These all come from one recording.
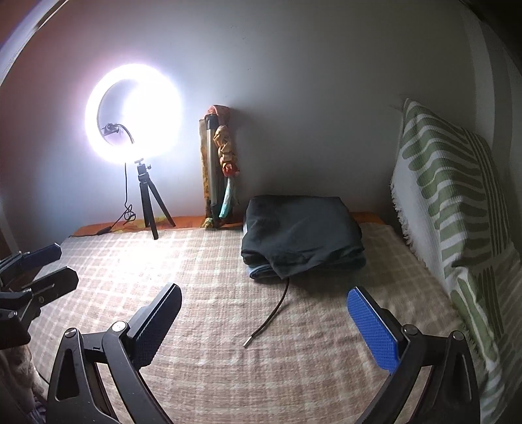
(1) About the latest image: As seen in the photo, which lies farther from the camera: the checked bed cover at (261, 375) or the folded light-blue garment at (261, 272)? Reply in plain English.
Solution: The folded light-blue garment is the more distant one.
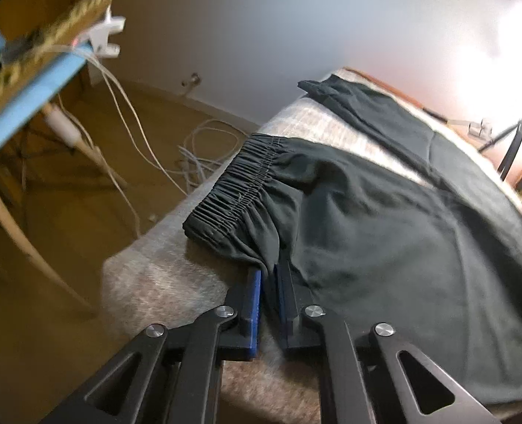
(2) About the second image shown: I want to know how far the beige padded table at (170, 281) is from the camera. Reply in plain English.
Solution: Maybe 12.3 centimetres.
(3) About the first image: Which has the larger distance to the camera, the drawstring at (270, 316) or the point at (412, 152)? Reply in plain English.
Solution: The farther one is the point at (412, 152).
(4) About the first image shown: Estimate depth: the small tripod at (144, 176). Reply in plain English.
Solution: 44.7 centimetres or so.
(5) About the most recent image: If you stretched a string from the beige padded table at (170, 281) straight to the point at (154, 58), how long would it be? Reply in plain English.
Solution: 100.0 centimetres
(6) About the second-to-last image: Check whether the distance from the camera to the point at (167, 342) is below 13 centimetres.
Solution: no
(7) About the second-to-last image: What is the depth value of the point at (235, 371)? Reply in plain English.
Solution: The depth is 22.0 centimetres.
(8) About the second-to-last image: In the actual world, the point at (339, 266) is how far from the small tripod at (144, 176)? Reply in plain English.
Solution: About 50.9 centimetres.
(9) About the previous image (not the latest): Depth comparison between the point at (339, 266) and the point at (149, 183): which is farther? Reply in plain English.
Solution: I think the point at (149, 183).
